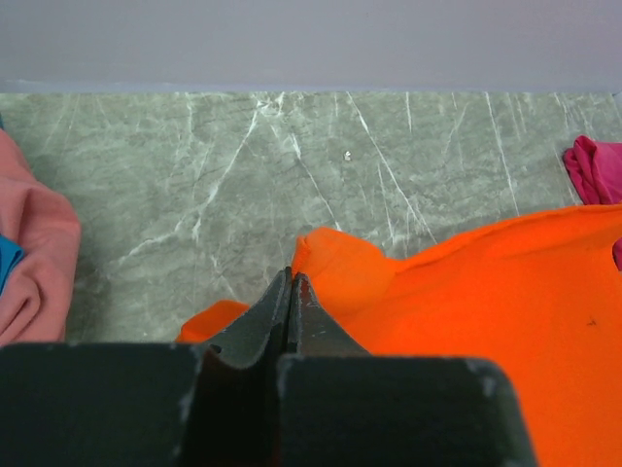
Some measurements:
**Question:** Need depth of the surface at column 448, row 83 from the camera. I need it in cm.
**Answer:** 52.8 cm

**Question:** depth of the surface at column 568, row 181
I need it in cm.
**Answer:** 55.4 cm

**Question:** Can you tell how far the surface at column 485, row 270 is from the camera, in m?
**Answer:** 0.434 m

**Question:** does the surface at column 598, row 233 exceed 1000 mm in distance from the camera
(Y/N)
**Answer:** N

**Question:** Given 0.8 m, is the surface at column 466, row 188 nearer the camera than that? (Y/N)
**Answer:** Y

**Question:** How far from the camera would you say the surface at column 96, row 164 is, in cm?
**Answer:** 33.4 cm

